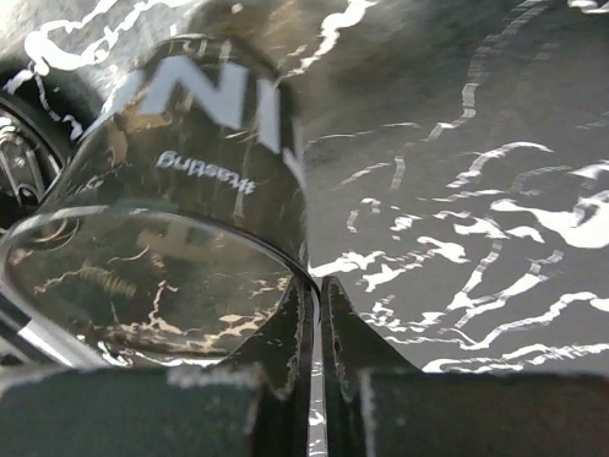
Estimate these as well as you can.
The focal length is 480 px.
the spot at pixel (335, 16) z distance from camera (cm) = 17
the spot at pixel (386, 81) z-depth (cm) = 18
the spot at pixel (425, 74) depth value (cm) = 17
